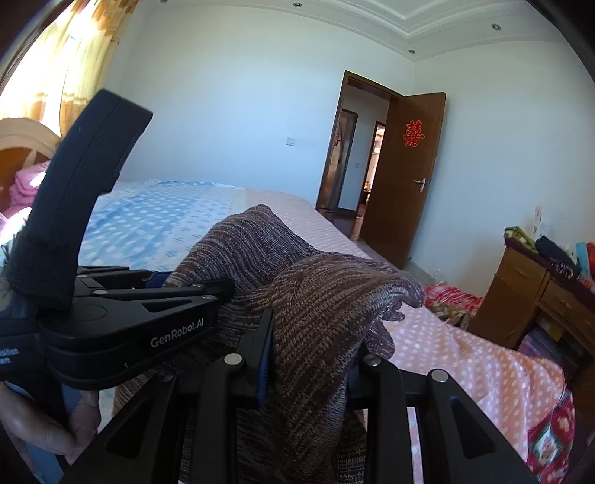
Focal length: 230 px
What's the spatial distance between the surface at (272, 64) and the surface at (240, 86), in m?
roughly 0.43 m
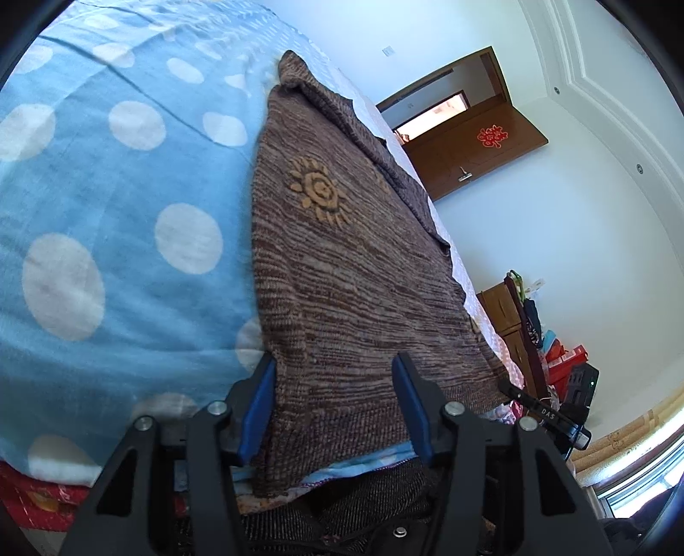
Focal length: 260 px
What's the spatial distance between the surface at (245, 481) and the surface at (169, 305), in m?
roughly 0.08 m
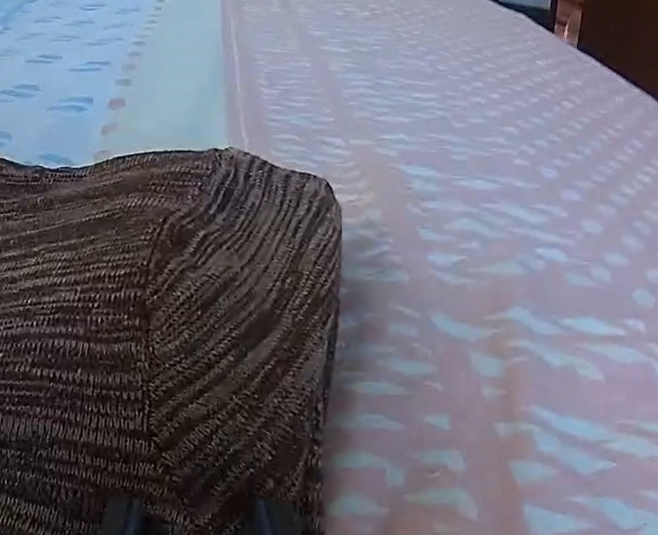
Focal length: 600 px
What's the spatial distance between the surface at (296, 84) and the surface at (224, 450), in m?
roughly 0.30 m
